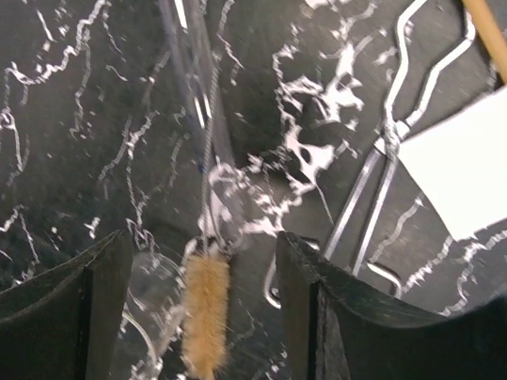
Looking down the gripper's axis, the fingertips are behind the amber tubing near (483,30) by 0.09 metres.
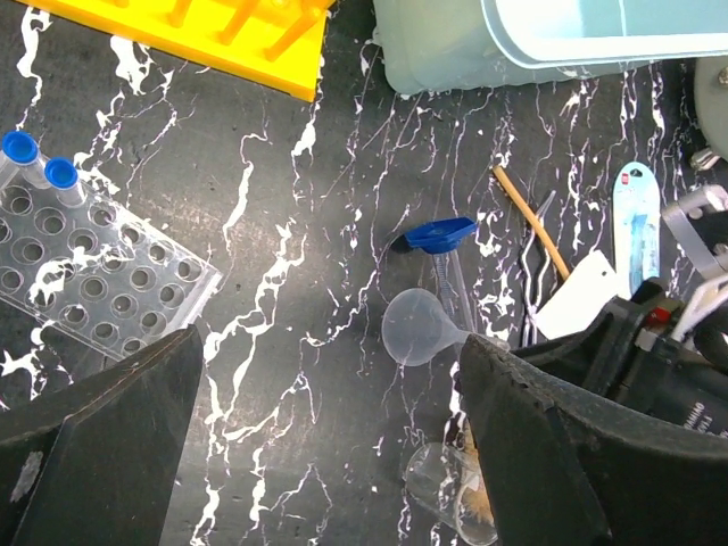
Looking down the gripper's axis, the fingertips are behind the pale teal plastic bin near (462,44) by 0.21 metres.
